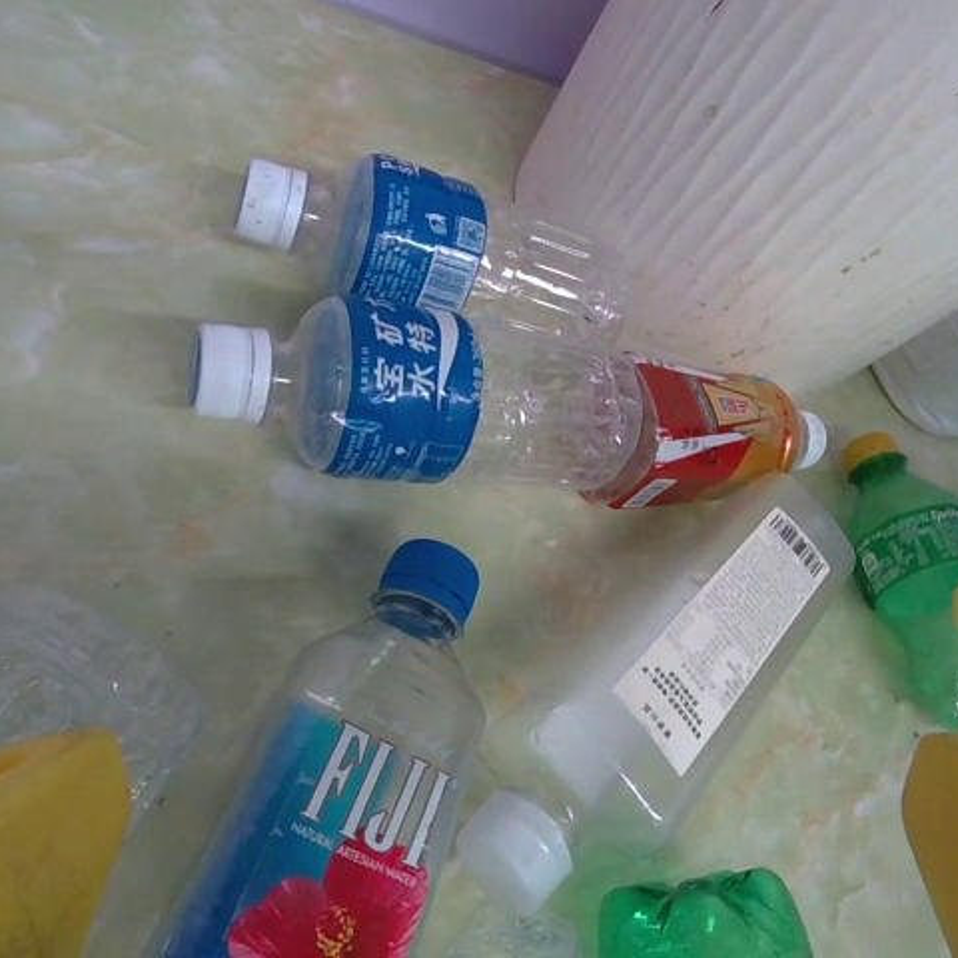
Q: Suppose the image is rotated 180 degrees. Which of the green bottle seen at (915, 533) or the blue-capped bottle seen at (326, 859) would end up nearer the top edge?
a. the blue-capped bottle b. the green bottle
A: a
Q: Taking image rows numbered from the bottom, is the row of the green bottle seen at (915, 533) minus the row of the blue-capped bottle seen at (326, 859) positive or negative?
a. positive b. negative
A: a
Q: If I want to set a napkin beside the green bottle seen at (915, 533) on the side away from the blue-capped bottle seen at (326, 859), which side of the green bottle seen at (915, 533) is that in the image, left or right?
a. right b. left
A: a
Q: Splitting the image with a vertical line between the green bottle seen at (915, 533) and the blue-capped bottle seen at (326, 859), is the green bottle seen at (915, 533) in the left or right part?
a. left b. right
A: b
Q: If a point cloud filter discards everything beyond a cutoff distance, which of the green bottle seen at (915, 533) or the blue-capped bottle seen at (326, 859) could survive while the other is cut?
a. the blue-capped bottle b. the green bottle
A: a
